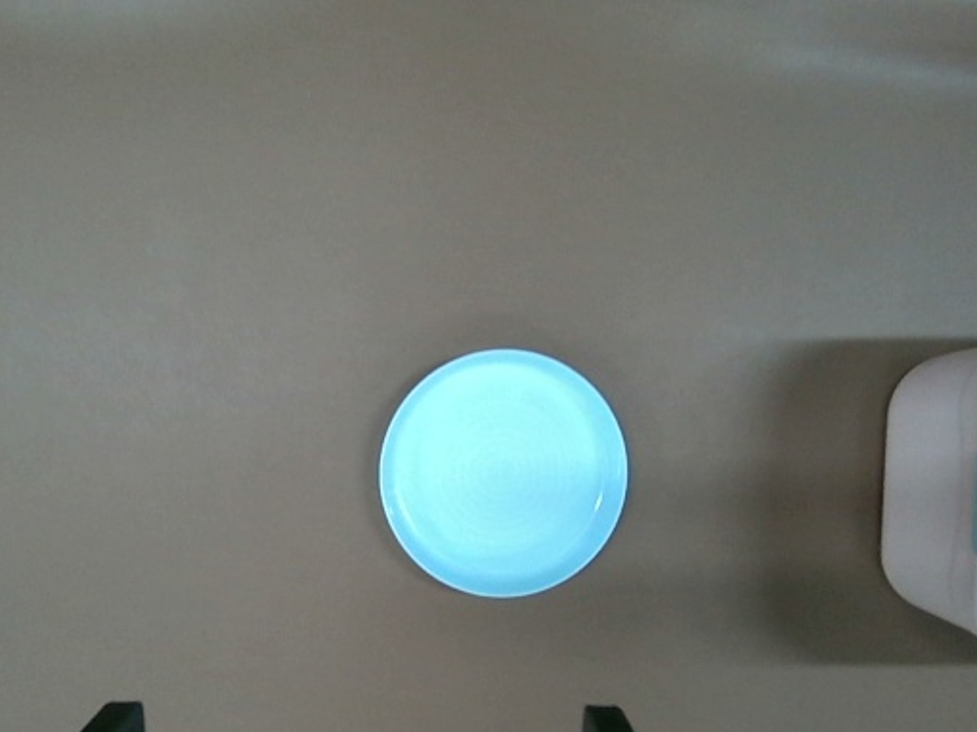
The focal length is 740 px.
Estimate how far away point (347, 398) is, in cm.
56.6
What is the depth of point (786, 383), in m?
0.57
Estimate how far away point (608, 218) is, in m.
0.56
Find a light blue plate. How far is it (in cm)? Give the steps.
Position in the image: (503, 473)
Opposite edges: (503, 350), (503, 597)
Size in pixels = 597 - 350 = 247 px
Physical size ~ 18.6 cm
Distance = focal length * physical size / size in pixels = 740 * 18.6 / 247 = 55.7 cm
